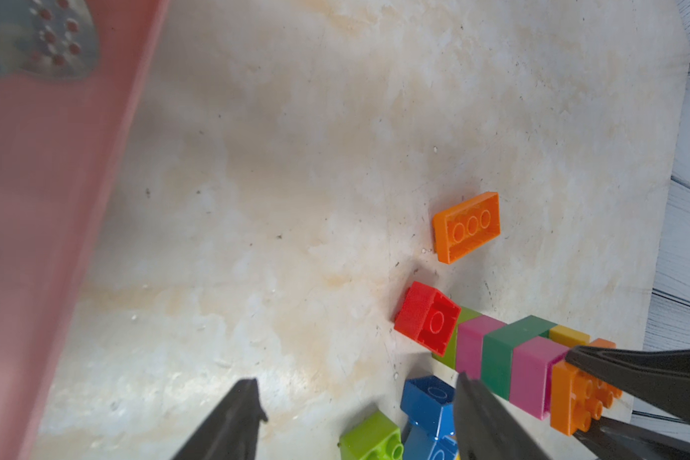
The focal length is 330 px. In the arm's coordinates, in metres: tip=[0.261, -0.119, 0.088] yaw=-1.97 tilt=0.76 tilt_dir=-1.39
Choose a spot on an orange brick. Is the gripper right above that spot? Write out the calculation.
Orange brick: pixel (465, 225)
Where the gripper would land: (247, 305)
Gap right in the picture ≈ 0.149 m
Gap up in the picture ≈ 0.022 m
Picture right, in the arm's axes = (cos(yaw), sin(yaw)) = (cos(-1.97), sin(-1.97)) = (-0.389, -0.921)
Picture up, in the arm's axes = (-sin(yaw), cos(yaw)) = (0.921, -0.389)
Move = gap right * picture right + gap up * picture up = 0.149 * (-0.389, -0.921) + 0.022 * (0.921, -0.389) = (-0.038, -0.146) m
New position = tip + move = (0.261, -0.119) + (-0.038, -0.146) = (0.223, -0.265) m
Distance to move = sqrt((-0.038)^2 + (-0.146)^2) = 0.151 m
Lined up (within 0.02 m)? 0.151 >= 0.02, so no
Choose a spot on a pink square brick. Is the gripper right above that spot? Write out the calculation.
Pink square brick: pixel (538, 353)
Where the gripper would land: (247, 305)
Gap right in the picture ≈ 0.137 m
Gap up in the picture ≈ -0.038 m
Picture right, in the arm's axes = (cos(yaw), sin(yaw)) = (cos(-1.97), sin(-1.97)) = (-0.389, -0.921)
Picture up, in the arm's axes = (-sin(yaw), cos(yaw)) = (0.921, -0.389)
Move = gap right * picture right + gap up * picture up = 0.137 * (-0.389, -0.921) + (-0.038) * (0.921, -0.389) = (-0.088, -0.111) m
New position = tip + move = (0.261, -0.119) + (-0.088, -0.111) = (0.173, -0.230) m
Distance to move = sqrt((-0.088)^2 + (-0.111)^2) = 0.142 m
Lined up (within 0.02 m)? 0.142 >= 0.02, so no
